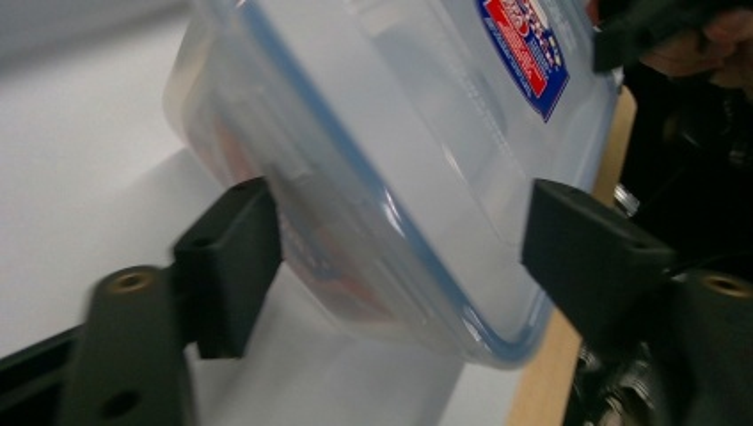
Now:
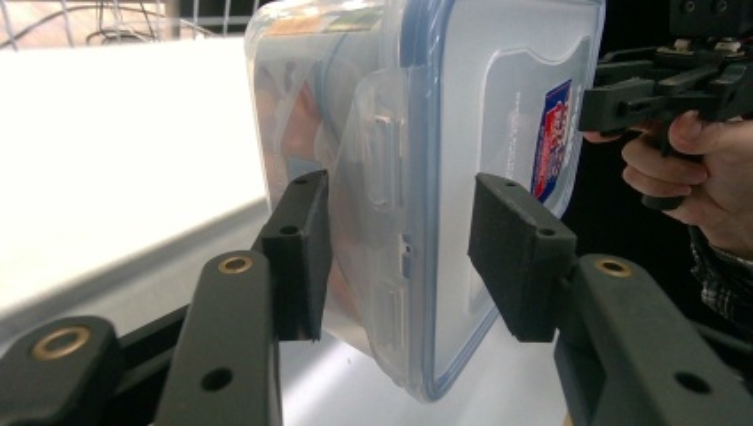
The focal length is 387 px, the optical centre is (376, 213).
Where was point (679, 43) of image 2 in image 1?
out of view
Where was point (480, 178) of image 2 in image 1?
moved
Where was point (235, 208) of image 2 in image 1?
out of view
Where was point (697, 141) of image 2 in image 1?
moved
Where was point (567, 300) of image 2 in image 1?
on the gripper
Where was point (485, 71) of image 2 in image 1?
out of view
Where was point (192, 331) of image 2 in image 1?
on the gripper
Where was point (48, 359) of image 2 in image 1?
on the gripper
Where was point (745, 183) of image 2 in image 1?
out of view
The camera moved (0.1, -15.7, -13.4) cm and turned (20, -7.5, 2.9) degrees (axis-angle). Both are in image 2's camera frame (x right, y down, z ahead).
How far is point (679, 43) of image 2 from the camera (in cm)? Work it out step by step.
In image 1: out of view, so can't triangulate
Depth: about 25.0 cm
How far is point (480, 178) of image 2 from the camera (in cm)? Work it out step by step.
In image 1: it moved, so can't triangulate
Depth: about 11.6 cm
